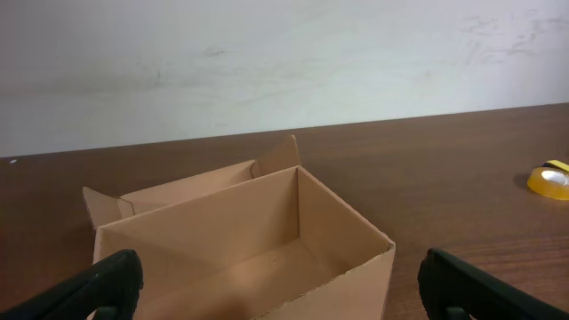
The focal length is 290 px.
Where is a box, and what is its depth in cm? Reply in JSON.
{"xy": [258, 249], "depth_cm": 32.8}
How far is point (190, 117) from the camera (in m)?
0.604
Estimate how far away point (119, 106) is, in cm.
57.4
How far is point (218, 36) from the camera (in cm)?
53.6
